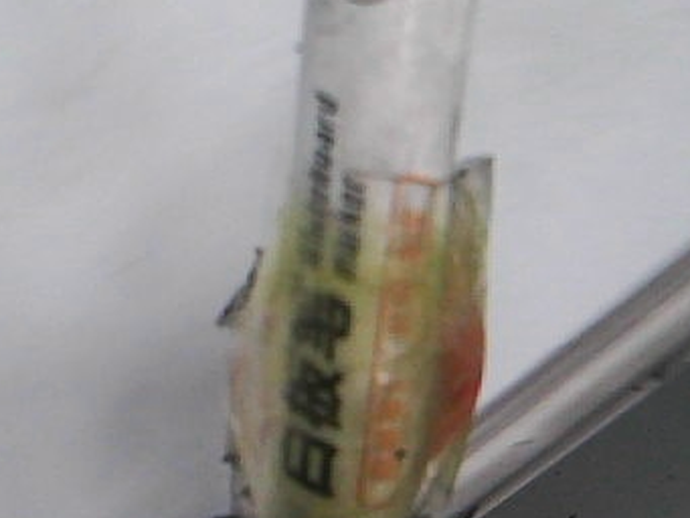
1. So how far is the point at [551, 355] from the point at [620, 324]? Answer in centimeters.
About 1.8 cm
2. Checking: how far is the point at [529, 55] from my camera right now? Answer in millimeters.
About 200 mm
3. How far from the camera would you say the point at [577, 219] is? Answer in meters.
About 0.218 m
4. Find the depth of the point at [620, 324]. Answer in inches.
About 9.1 in
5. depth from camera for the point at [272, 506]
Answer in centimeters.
About 8.5 cm
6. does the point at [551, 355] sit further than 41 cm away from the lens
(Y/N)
N
